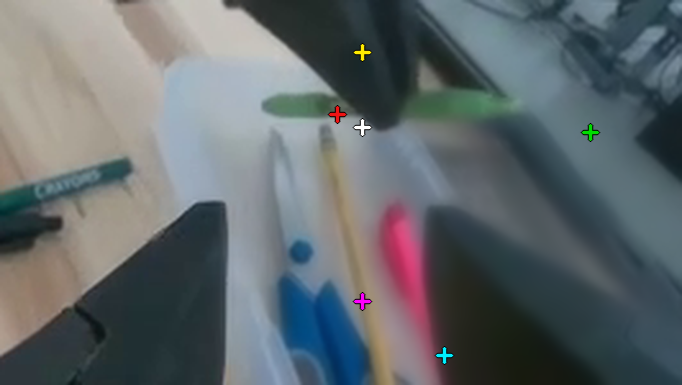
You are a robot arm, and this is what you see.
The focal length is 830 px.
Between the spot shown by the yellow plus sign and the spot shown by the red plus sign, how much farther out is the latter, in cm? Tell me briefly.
Close to 6 centimetres.
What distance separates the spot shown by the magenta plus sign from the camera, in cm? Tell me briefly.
37 centimetres, roughly.
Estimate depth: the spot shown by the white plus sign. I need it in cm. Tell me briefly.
It's 45 centimetres away.
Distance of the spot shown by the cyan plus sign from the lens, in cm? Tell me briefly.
Its depth is about 10 centimetres.
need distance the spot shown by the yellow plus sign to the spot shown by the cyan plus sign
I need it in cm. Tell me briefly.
Somewhere around 22 centimetres.
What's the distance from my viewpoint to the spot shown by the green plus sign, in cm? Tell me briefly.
About 281 centimetres from the camera.
